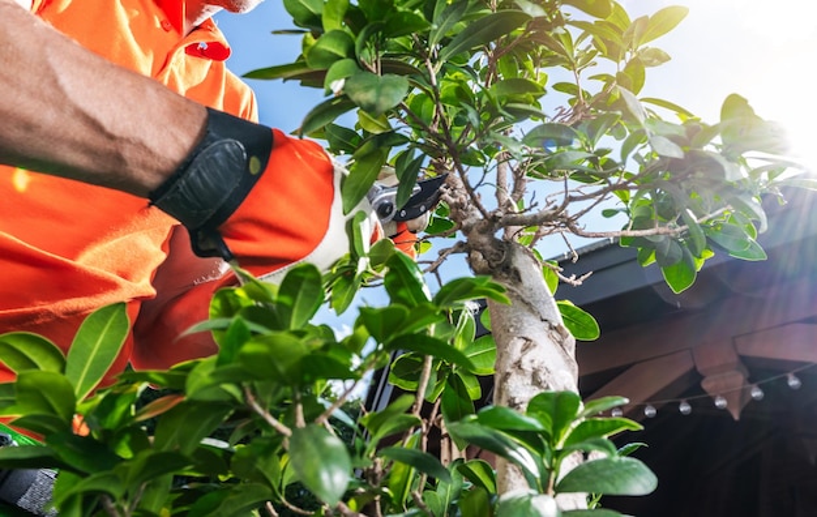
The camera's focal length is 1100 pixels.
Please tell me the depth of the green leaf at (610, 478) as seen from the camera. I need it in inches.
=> 35.3 in, roughly.
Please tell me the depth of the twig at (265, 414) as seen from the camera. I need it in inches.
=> 34.0 in, roughly.
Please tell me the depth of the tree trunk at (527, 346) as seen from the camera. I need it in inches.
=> 47.0 in, roughly.
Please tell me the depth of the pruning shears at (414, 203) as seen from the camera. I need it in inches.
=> 54.0 in, roughly.
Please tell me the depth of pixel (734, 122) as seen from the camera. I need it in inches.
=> 46.0 in, roughly.
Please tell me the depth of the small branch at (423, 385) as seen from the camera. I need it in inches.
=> 40.0 in, roughly.
